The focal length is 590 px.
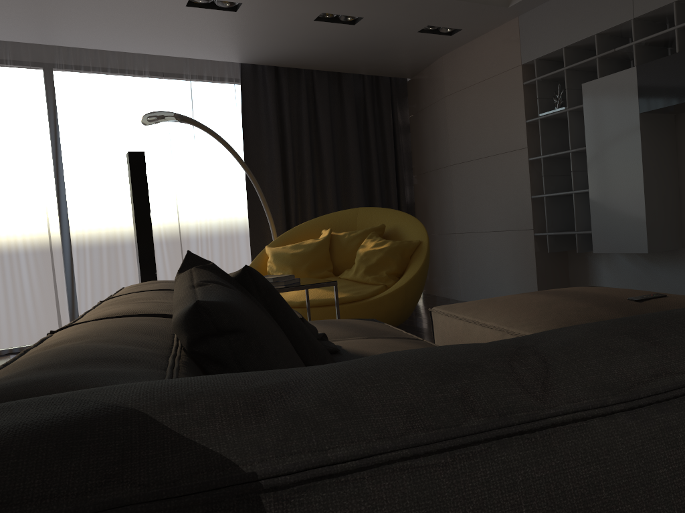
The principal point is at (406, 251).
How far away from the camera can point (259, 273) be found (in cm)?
126

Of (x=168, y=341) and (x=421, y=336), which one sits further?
(x=421, y=336)

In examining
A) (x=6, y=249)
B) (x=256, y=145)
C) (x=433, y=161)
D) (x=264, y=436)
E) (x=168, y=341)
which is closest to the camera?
(x=264, y=436)

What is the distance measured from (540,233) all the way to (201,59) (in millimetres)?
3768

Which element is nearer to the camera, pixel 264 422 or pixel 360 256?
pixel 264 422

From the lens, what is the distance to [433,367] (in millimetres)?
526

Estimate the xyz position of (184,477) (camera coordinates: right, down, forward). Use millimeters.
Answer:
(-142, 146, 376)

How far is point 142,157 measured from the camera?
2.78 metres

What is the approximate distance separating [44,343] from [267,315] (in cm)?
39

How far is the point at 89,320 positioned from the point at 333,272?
338cm

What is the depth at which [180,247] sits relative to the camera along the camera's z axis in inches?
227

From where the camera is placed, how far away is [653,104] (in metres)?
3.91

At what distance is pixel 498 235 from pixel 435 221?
1202 millimetres

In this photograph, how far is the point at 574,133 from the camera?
4.60 metres

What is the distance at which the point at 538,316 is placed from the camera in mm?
2382

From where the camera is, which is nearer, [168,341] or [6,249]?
[168,341]

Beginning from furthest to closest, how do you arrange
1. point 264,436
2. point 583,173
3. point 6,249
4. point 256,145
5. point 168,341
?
point 256,145 > point 6,249 > point 583,173 > point 168,341 > point 264,436

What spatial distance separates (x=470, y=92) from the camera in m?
5.61

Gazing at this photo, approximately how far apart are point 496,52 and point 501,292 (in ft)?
7.13

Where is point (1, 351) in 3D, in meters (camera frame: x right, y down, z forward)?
(-3.38, 0.84, 4.91)

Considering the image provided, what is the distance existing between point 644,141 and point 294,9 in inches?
107

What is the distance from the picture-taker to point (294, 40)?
16.8 ft

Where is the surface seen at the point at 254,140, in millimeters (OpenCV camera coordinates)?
(-1526, -1102, 5886)
